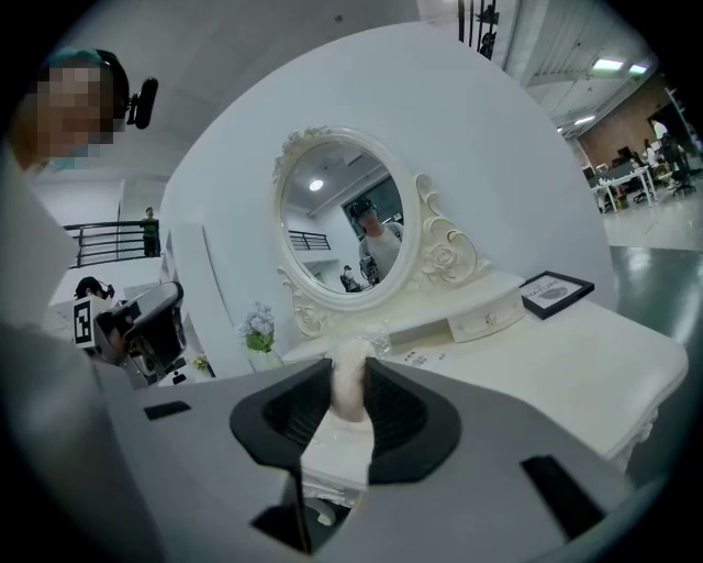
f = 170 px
> Out of pixel x=441, y=170 and pixel x=453, y=370, which one is the farther away?
pixel x=441, y=170
> Measure how much further back pixel x=250, y=224 is relative to pixel x=428, y=180.
13.2 inches
> What's the camera depth reading for pixel x=200, y=228?
39.1 inches
